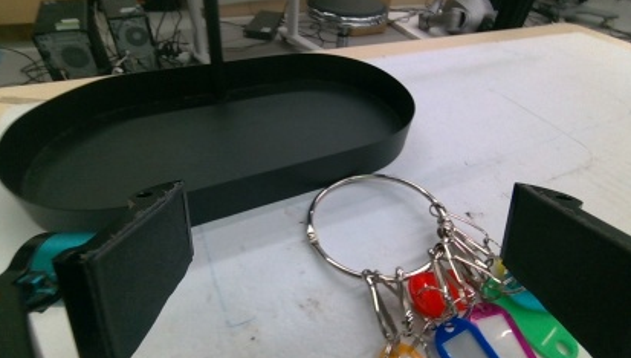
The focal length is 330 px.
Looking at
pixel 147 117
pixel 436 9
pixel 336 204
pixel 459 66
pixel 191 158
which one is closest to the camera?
pixel 336 204

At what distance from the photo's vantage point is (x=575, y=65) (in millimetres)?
448

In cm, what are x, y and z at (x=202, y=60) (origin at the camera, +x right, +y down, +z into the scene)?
(-58.7, -61.4, 170.7)

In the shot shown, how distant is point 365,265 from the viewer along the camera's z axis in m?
0.194

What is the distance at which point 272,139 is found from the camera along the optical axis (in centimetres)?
27.4

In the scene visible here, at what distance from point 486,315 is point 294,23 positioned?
2.122 metres

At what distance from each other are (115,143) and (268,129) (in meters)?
0.120

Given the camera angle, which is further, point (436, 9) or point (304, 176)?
point (436, 9)

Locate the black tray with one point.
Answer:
[219,138]

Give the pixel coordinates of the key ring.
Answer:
[376,224]

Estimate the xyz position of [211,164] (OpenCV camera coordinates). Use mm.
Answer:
(-77, -11, 246)

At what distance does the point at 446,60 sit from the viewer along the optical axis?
0.428m

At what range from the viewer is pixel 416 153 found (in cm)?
27.7

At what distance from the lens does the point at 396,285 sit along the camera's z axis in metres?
0.172

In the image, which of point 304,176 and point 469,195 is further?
point 469,195

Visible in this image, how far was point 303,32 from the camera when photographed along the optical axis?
2.202 meters

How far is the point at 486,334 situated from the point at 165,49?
2.020 metres

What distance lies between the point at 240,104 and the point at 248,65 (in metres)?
0.040

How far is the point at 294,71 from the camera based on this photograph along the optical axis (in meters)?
0.336
